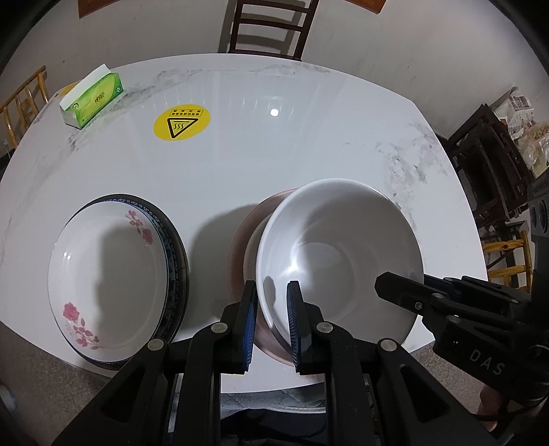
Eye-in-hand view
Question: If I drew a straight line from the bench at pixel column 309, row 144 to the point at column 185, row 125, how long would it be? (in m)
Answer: roughly 0.206 m

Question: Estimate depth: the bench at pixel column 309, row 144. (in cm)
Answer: About 31.9 cm from the camera.

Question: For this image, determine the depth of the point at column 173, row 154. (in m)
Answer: Looks like 0.266 m.

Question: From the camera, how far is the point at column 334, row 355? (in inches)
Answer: It's roughly 2.5 in from the lens.

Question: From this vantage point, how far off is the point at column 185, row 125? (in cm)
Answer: About 29.1 cm from the camera.

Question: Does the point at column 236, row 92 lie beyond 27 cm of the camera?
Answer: yes

